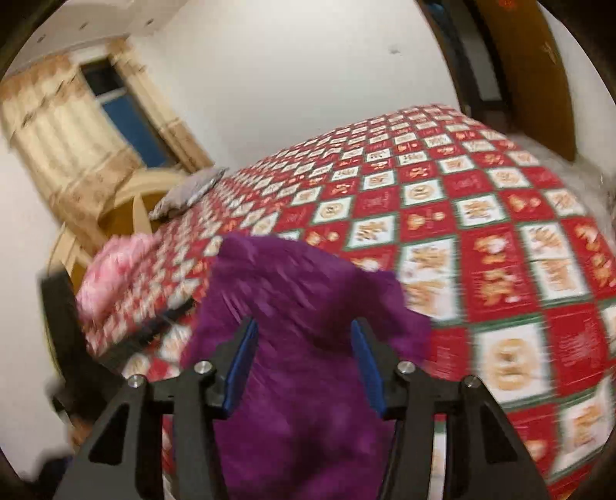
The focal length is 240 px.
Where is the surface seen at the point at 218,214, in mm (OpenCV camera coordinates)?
(-342, -202, 941)

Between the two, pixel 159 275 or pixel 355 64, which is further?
pixel 355 64

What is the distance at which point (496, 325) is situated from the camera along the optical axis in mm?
177

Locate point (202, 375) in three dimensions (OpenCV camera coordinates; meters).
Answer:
(-0.035, 0.041, 0.074)

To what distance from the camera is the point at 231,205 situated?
0.944 m

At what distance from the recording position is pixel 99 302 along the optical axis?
0.753 metres

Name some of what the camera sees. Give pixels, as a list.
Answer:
- curtained window (116,115)

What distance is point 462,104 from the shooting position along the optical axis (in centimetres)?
146.1

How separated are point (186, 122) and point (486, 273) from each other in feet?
7.732

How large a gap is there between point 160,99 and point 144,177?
2.490 feet

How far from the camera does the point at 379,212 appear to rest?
16.63 inches

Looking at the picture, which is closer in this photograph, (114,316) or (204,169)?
(114,316)

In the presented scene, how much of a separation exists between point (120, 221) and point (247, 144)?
1287mm

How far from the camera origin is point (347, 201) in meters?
0.506

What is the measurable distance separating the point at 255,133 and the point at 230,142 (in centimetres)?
25.5

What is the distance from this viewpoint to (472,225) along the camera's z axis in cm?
28.4

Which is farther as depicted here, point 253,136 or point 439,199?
point 253,136

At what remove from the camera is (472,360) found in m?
0.170
